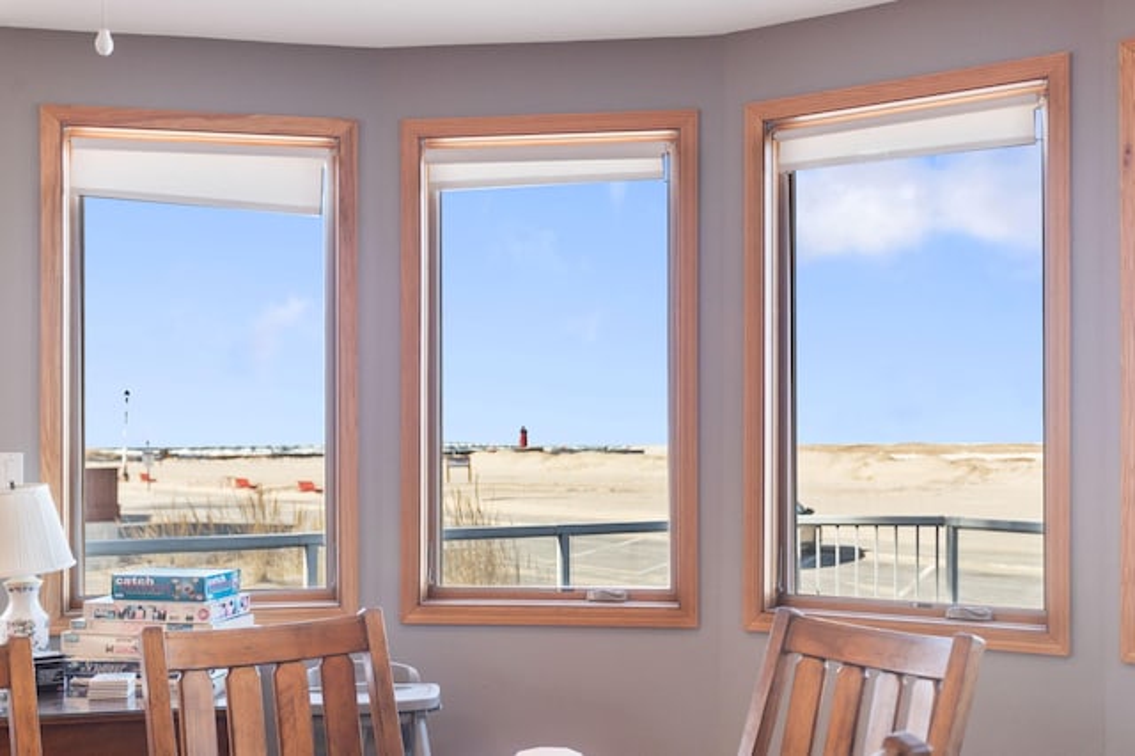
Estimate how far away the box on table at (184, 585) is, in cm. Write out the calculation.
Endpoints: (110, 584), (241, 585)
True size ~ 33.8 cm
Size in the image = sqrt((241 - 110)**2 + (585 - 584)**2) = 131 px
Focal length ~ 1190 px
Depth = focal length * true size / size in the image = 1190 * 33.8 / 131 = 307.0 cm
